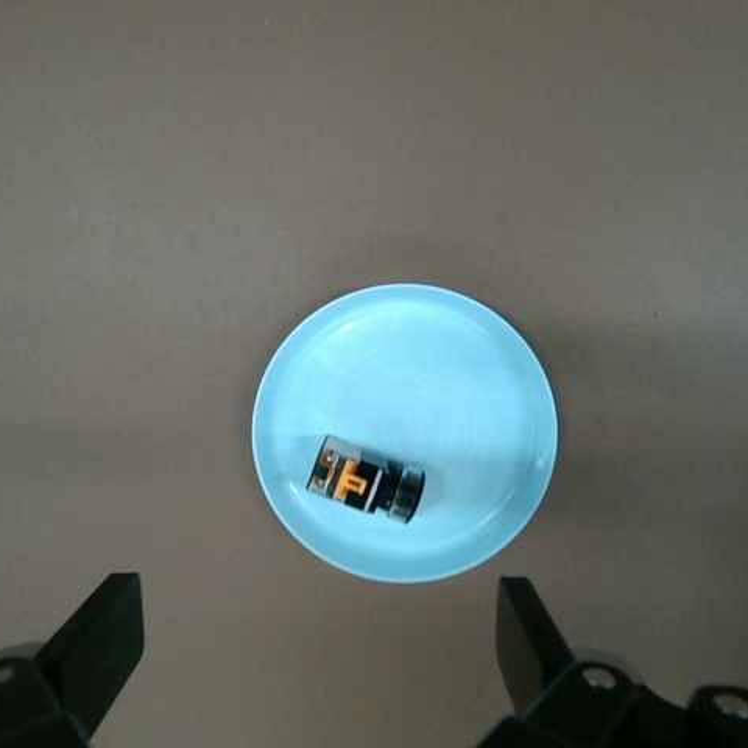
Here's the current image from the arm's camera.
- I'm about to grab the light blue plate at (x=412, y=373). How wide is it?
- About 18.7 cm.
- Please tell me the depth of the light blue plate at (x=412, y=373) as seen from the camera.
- About 37.8 cm.
